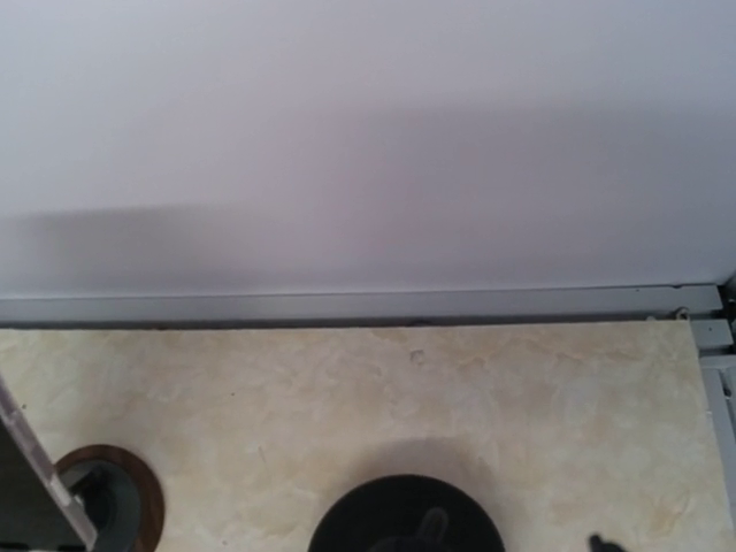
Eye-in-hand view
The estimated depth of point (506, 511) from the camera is 336 millimetres.
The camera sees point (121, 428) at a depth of 374 millimetres.
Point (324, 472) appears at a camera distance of 355 millimetres.
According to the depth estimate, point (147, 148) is 295 millimetres from the camera.
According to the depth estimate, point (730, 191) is 321 millimetres from the camera.
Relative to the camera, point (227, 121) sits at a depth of 280 millimetres.
